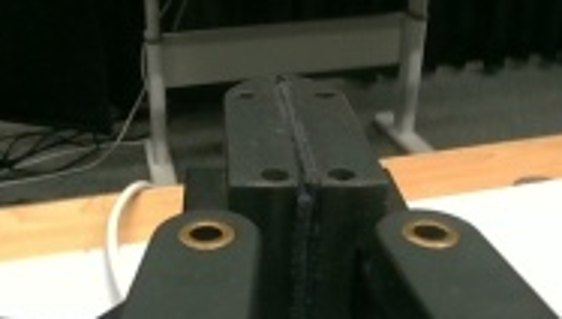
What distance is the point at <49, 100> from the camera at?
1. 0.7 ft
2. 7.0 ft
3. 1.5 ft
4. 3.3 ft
2
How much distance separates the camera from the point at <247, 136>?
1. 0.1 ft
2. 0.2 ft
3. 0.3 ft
3
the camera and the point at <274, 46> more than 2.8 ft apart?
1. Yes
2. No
1
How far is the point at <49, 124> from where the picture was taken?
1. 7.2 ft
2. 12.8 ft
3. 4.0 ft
1
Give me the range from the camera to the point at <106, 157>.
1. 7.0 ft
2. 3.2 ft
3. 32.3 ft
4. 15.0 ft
1
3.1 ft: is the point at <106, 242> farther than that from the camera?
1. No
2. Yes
1
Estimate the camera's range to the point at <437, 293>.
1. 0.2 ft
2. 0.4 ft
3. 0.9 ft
1
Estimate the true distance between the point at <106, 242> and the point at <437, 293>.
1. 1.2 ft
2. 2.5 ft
1
